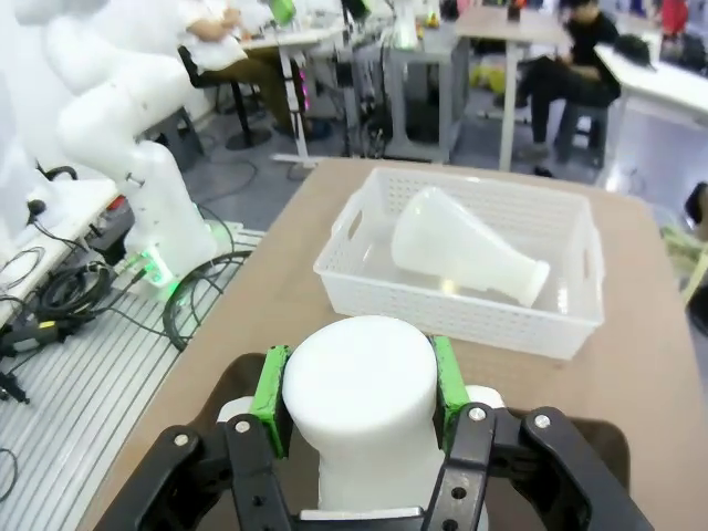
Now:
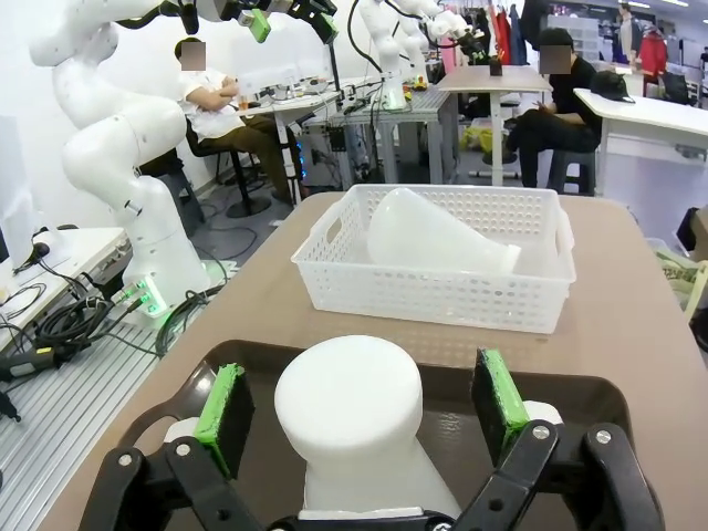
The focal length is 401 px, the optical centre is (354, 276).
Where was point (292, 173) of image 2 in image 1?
[295, 106]
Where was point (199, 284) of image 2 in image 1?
[205, 252]
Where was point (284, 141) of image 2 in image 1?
[288, 74]
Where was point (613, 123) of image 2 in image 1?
[634, 93]
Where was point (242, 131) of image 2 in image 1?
[245, 63]
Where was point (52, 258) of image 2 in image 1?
[48, 217]
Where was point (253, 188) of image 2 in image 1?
[254, 119]
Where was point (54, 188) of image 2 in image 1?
[49, 128]
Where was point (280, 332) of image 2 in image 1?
[299, 336]
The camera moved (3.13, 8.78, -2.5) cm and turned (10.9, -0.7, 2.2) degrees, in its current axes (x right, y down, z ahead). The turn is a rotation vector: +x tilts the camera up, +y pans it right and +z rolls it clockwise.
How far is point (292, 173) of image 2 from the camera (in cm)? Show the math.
Same point in image 1: (295, 106)
Lens distortion: too large to triangulate
Depth ~ 249.7 cm
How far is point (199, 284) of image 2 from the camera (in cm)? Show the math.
Same point in image 1: (205, 252)
Lens distortion: too large to triangulate
Depth ~ 76.7 cm
